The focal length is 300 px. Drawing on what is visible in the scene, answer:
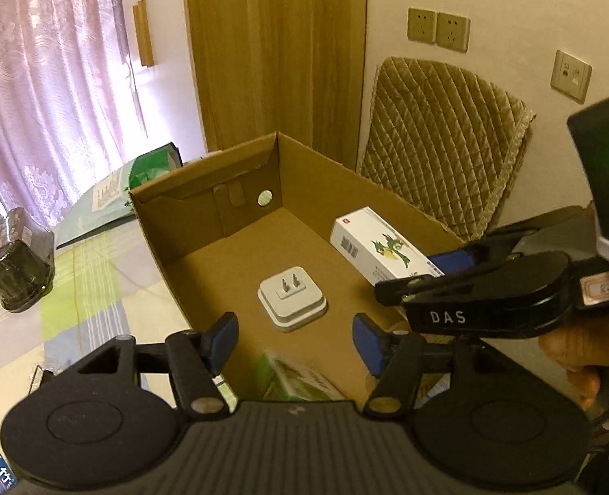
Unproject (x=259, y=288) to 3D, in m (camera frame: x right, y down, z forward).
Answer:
(-0.050, 0.046, 0.334)

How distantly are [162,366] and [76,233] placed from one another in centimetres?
49.0

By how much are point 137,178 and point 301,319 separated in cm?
35.6

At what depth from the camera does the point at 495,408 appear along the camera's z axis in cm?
5.2

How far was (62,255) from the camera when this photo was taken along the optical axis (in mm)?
400

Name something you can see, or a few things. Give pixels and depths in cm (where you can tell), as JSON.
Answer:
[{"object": "blurred green-and-white small box", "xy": [300, 382]}, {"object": "dark plastic-wrapped container", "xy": [19, 262]}, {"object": "quilted cushion", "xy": [438, 148], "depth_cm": 64.0}, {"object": "white plug adapter", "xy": [292, 302], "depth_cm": 31.5}, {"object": "long white ointment box", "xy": [381, 245], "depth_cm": 22.1}, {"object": "green bag", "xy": [113, 197], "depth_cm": 44.0}]

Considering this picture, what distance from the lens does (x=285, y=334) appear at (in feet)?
1.044

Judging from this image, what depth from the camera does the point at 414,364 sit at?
7.9 centimetres

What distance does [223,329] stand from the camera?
12.0 centimetres

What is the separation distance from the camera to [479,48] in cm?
48.1

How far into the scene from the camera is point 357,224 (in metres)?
0.234

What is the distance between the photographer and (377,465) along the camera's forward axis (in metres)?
0.043

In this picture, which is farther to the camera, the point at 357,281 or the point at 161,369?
the point at 357,281

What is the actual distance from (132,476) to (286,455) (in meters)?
0.029

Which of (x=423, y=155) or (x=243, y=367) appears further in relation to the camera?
(x=423, y=155)

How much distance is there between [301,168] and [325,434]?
356 mm

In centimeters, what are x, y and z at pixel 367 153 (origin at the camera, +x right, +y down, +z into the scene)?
(17.8, -26.3, 81.6)

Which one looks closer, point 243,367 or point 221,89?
point 243,367
